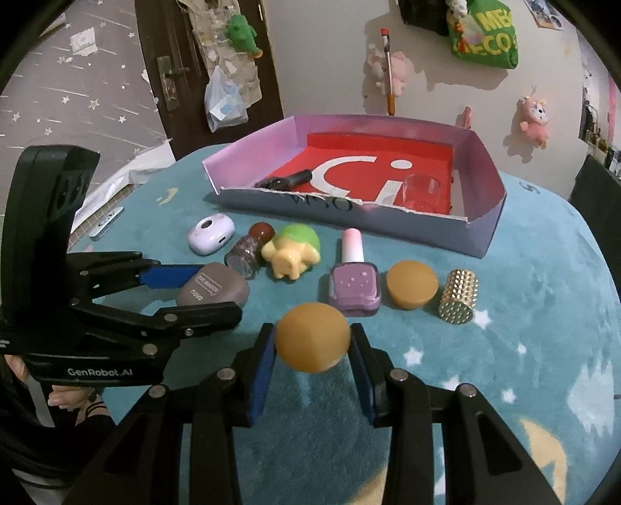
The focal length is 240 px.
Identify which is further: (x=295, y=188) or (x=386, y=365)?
(x=295, y=188)

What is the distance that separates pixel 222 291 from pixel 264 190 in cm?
11.6

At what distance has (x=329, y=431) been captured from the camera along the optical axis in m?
0.109

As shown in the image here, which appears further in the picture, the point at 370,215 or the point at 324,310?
the point at 370,215

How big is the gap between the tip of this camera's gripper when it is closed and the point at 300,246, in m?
0.071

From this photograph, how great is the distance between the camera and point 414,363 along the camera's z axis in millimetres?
129

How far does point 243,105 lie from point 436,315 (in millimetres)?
1094

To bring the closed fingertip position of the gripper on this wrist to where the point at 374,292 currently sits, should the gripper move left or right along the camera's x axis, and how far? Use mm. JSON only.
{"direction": "right", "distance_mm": 40}

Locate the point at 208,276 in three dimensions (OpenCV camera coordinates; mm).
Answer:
(-75, 5, 162)

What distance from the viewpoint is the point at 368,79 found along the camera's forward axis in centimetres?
90.5

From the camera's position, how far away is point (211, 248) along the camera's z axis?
22.4 centimetres

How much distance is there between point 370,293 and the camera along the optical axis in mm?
150

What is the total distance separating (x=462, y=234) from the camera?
16.3cm

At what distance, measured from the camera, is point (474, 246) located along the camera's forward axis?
0.551 feet

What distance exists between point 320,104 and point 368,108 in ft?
0.939

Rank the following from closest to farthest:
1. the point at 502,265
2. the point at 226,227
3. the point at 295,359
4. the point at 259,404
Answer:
the point at 259,404
the point at 295,359
the point at 502,265
the point at 226,227

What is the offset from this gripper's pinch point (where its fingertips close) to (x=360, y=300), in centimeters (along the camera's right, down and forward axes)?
(3.1, -1.7, 2.1)

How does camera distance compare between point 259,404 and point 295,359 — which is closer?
point 259,404

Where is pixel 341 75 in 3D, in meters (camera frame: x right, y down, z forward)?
(0.160, -1.032, 0.945)

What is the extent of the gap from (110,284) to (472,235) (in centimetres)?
27.8

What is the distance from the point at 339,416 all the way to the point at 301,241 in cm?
12.3

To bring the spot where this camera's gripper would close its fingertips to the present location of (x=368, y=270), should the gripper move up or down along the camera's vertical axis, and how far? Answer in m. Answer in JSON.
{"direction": "up", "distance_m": 0.036}

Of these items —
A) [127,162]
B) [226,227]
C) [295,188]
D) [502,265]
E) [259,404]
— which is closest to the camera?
[259,404]

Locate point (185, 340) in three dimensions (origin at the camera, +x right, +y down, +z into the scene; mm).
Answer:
(-99, 56, 163)

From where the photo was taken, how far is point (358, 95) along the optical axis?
3.289 feet

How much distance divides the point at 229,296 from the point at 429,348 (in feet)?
0.438

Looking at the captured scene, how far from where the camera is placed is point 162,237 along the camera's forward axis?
0.901 ft
